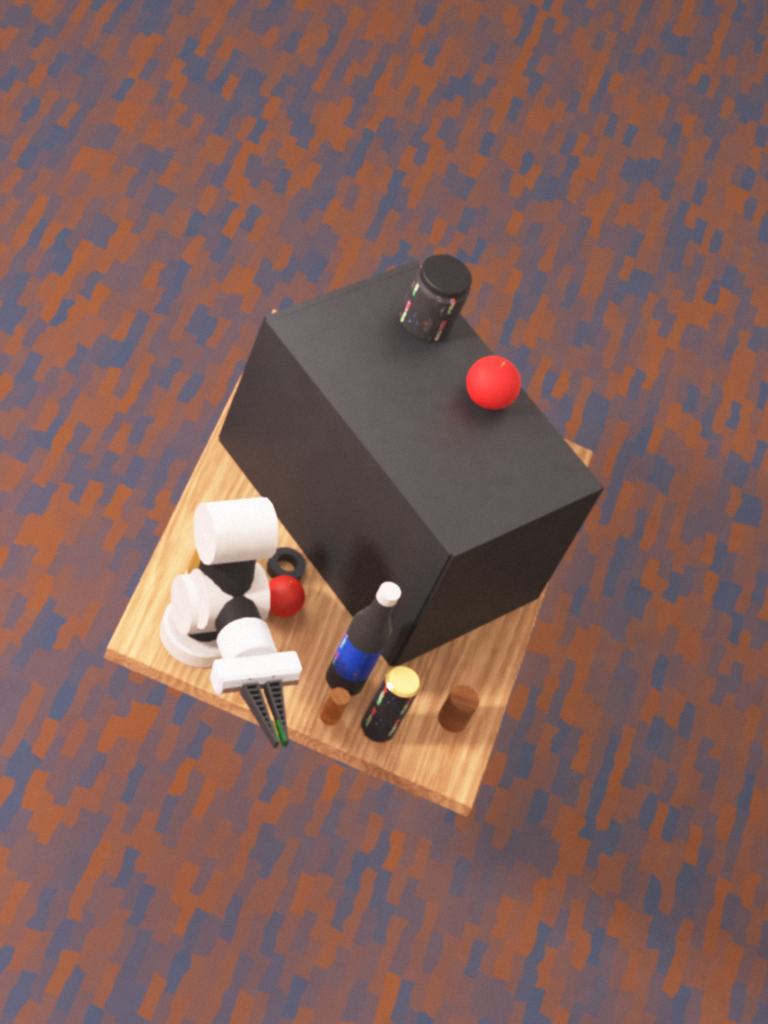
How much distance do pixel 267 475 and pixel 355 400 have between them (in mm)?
254

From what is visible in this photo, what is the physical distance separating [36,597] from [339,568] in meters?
0.966

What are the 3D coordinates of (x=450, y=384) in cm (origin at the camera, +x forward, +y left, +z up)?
(359.7, -9.9, 18.9)

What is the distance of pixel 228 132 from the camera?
5291 millimetres

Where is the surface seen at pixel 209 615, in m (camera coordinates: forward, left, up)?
(3.398, 0.244, -0.145)

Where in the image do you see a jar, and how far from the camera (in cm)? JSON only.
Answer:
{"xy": [436, 297], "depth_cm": 356.2}

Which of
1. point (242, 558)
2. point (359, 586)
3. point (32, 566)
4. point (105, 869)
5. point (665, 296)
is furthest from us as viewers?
point (665, 296)

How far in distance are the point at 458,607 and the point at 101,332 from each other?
151.3 centimetres

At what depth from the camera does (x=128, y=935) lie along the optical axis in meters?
4.067

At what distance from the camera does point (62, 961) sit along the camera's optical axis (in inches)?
157.63

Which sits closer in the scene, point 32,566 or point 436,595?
point 436,595

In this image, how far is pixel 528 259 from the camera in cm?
532.8

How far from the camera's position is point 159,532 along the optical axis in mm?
4588

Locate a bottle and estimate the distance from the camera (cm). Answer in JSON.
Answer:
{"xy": [363, 642], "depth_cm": 346.2}

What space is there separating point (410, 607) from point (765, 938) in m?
1.297

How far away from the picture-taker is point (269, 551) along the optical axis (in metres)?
3.360

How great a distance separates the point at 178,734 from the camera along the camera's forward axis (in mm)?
4332

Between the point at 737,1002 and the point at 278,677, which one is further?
the point at 737,1002

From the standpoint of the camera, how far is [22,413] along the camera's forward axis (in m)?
4.662
